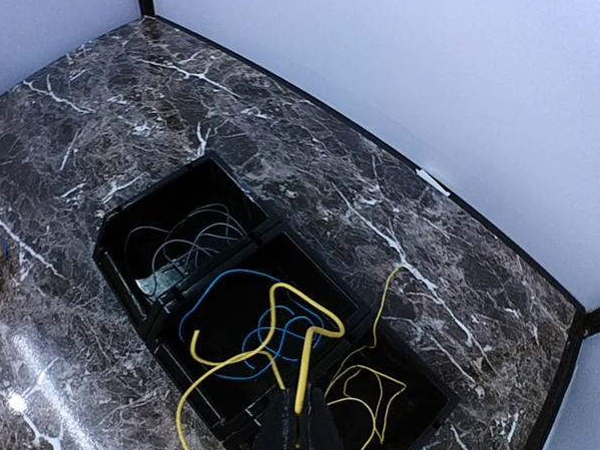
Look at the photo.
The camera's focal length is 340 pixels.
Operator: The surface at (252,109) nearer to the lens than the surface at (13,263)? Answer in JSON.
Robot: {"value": false}
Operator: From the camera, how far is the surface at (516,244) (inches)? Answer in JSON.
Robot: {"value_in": 18.6}
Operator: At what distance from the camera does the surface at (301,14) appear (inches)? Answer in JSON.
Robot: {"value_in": 19.0}
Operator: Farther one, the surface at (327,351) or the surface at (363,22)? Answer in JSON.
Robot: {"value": "surface at (363,22)"}
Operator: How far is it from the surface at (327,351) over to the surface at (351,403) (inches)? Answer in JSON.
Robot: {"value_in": 3.7}
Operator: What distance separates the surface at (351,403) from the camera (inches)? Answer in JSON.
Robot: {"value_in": 12.4}
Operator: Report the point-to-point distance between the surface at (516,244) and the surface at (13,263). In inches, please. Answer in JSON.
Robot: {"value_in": 29.1}
